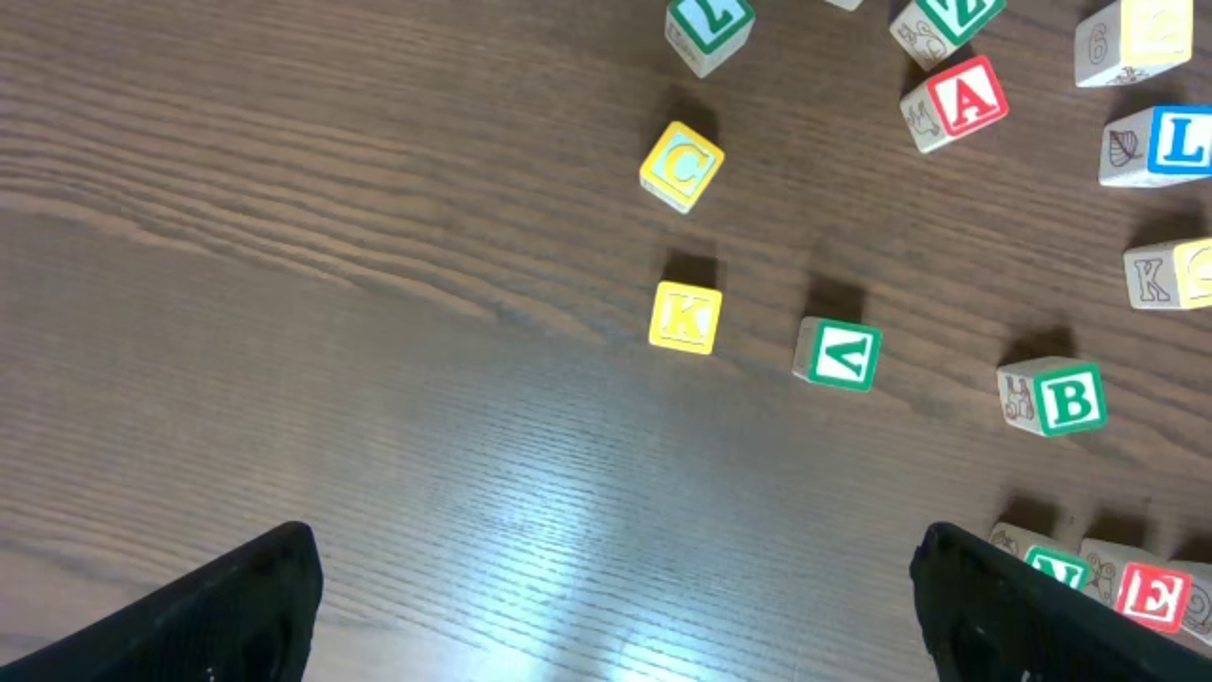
Q1. depth from camera for the yellow-faced cube located at (684, 161)
A. 284 mm
B. 179 mm
C. 451 mm
D. 113 mm
A1. A

Q2. Any idea how wide the yellow-faced cube located at (684, 161) is?
A. 19 mm
B. 30 mm
C. 12 mm
D. 47 mm
A2. B

